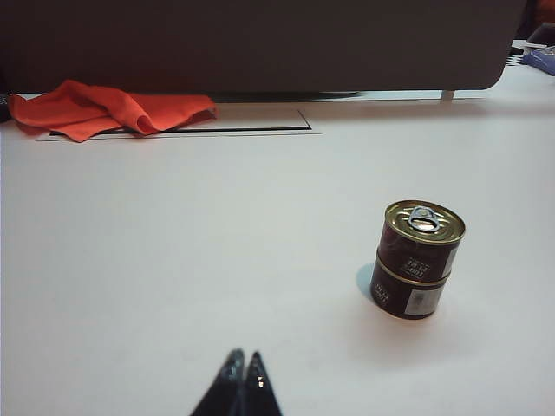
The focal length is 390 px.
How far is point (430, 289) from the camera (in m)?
0.276
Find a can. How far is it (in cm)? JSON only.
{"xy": [422, 233], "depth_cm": 26.2}
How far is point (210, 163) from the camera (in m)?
0.495
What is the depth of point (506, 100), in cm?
79.6
